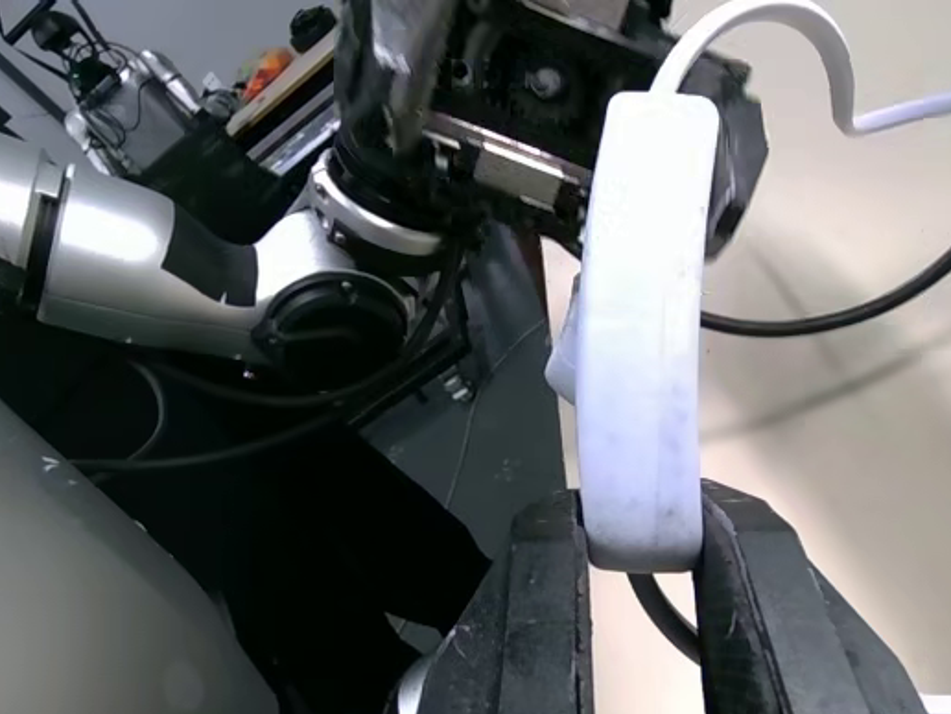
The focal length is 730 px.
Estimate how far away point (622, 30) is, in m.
0.163
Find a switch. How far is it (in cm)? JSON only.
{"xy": [640, 333], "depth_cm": 8.3}
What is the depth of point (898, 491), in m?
0.227
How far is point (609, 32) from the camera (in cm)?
15.9
